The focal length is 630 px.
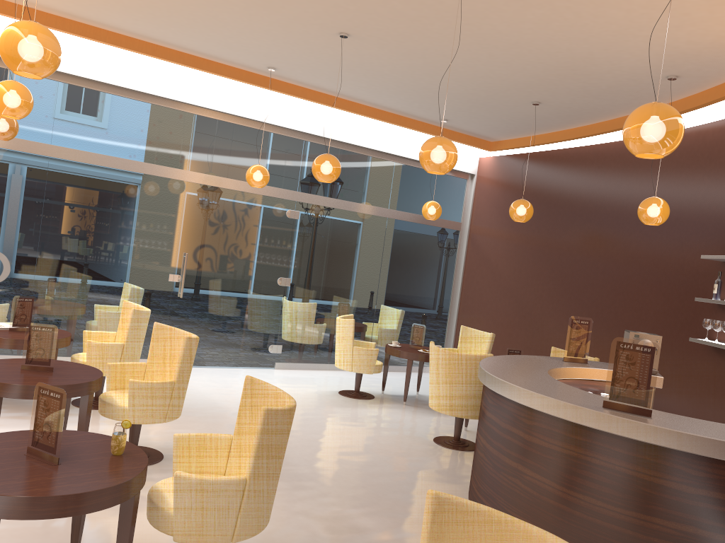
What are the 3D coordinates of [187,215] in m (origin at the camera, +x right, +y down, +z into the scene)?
(-2.34, -0.74, 8.39)

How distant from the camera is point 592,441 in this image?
11.6 ft

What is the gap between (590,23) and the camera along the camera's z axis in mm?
5310

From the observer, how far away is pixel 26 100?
4816 millimetres

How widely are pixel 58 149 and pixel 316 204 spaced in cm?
353

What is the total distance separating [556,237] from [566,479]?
6.10m

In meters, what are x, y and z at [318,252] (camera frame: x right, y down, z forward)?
(-0.66, -0.29, 9.49)

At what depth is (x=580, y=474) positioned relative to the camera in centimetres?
356

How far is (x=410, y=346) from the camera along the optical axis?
8493 mm

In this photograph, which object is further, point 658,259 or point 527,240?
point 527,240

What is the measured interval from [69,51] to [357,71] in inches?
134

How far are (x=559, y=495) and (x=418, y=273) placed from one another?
6.99m

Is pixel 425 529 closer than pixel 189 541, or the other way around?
pixel 425 529

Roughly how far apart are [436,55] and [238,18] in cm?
206

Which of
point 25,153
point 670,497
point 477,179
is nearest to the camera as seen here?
point 670,497

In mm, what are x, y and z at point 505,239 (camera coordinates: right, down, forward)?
(2308, -521, 10158)

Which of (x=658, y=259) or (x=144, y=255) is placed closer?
(x=658, y=259)

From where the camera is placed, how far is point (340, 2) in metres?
5.55

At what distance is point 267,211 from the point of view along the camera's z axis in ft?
29.5

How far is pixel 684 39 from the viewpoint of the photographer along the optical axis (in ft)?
17.7

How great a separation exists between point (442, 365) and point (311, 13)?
142 inches

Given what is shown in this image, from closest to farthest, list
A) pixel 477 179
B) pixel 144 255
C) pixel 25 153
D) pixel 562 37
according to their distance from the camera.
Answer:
pixel 562 37 → pixel 25 153 → pixel 144 255 → pixel 477 179

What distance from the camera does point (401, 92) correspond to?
8.20 meters
